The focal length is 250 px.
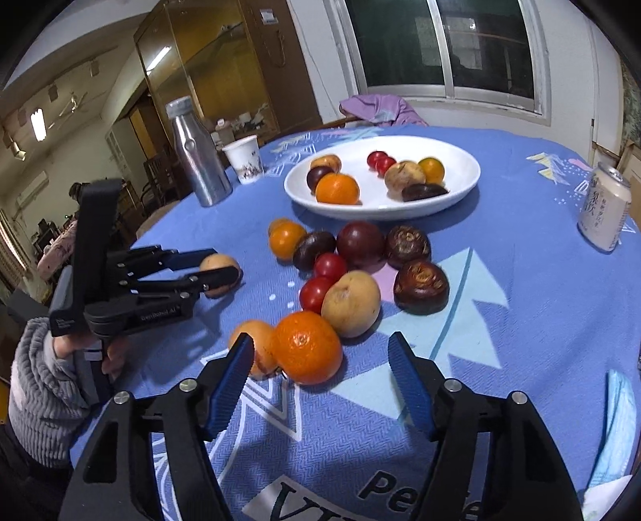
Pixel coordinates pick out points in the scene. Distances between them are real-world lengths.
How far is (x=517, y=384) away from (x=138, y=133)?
16.137ft

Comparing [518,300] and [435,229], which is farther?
[435,229]

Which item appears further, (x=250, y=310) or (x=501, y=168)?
(x=501, y=168)

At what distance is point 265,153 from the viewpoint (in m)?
0.58

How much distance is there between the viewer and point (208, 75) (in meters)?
1.02

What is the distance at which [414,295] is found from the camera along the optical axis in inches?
6.32

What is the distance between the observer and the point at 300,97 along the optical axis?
1.16m

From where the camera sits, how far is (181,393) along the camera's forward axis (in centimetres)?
6.5

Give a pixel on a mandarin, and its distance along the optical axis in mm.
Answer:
[306,346], 129 mm

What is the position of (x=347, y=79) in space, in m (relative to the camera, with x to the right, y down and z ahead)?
(0.147, -1.140, 1.123)

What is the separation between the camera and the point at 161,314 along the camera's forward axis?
0.470ft

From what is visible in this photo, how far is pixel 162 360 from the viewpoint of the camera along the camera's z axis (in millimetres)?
187

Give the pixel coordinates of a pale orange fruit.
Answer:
(257, 344)

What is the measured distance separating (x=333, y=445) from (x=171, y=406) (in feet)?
0.32

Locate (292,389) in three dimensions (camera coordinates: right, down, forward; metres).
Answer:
(-0.020, 0.077, 0.150)

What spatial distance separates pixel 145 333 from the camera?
21.7cm

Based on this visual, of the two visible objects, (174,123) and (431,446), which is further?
(174,123)

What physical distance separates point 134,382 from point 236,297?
142 mm
